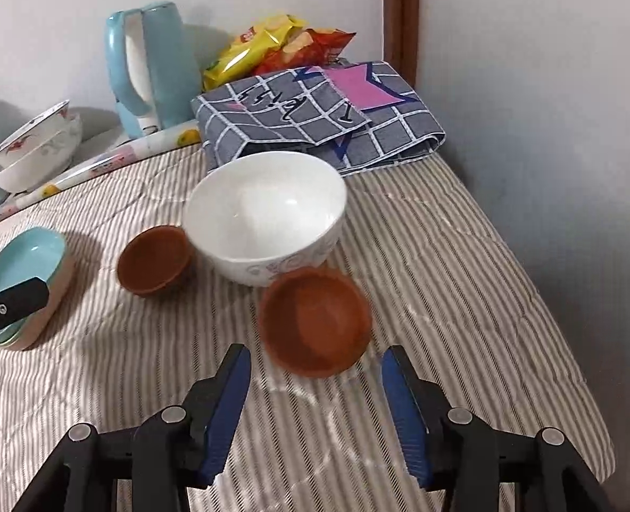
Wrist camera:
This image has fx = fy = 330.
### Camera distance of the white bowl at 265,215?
27.6 centimeters

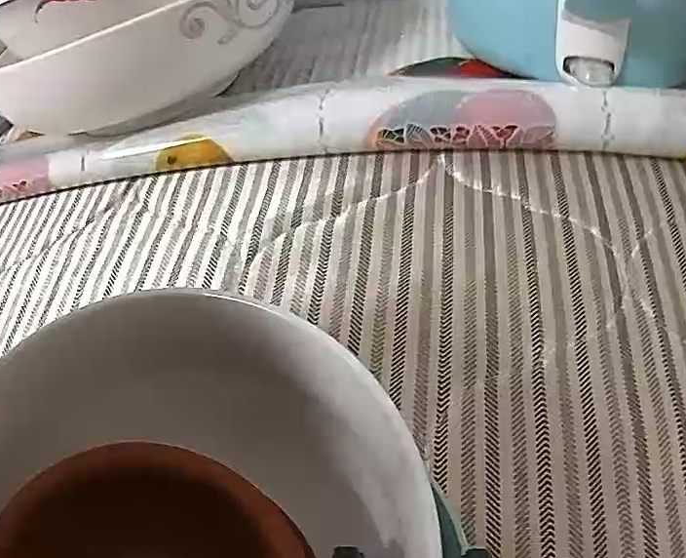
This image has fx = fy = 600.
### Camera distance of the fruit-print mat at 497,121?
24.7 centimeters

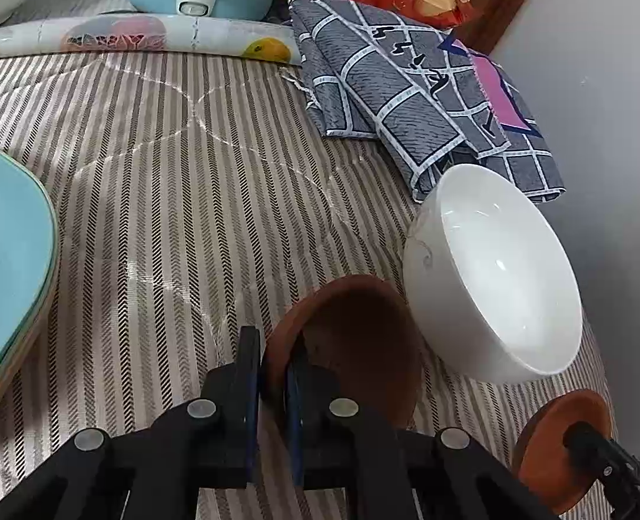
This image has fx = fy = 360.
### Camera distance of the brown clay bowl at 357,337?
13.9 centimeters

